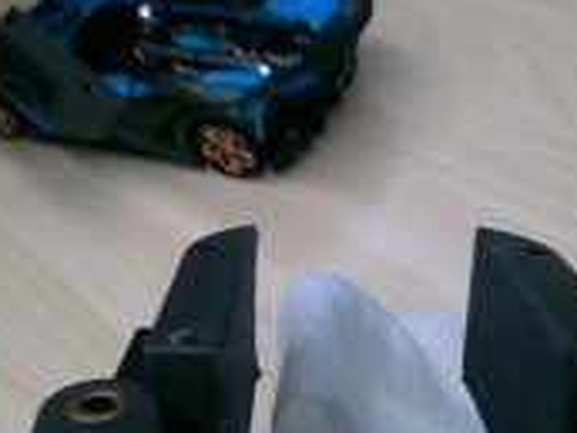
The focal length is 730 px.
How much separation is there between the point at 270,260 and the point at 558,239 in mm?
72

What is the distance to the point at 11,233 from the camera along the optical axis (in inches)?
8.55

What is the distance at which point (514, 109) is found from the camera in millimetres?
213

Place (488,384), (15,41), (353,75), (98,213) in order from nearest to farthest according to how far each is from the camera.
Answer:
(488,384) < (15,41) < (98,213) < (353,75)

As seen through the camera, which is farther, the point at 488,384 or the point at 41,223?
the point at 41,223

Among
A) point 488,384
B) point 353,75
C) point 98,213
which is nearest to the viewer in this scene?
point 488,384

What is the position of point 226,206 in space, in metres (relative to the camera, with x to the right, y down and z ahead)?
(-0.018, -0.003, 0.208)

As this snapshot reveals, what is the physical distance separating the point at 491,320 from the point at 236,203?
0.410ft

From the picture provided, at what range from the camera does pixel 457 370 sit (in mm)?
155

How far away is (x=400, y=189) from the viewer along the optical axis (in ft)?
0.655

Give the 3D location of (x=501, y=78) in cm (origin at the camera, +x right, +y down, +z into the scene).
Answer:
(6.5, -4.2, 22.4)

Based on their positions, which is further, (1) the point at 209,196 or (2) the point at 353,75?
(2) the point at 353,75

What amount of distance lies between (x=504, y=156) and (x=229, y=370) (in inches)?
5.89

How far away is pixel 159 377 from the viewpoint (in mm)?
69

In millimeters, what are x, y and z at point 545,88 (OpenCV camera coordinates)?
(76, -38, 217)

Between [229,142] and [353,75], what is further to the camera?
[353,75]

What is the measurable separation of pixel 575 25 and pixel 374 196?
9.6 cm

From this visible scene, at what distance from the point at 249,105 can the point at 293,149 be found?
0.022 m

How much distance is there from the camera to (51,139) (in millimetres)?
244

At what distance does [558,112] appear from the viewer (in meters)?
0.209

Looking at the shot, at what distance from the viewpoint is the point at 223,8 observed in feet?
0.749

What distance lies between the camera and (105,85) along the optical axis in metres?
0.202

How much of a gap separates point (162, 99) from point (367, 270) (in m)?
0.076
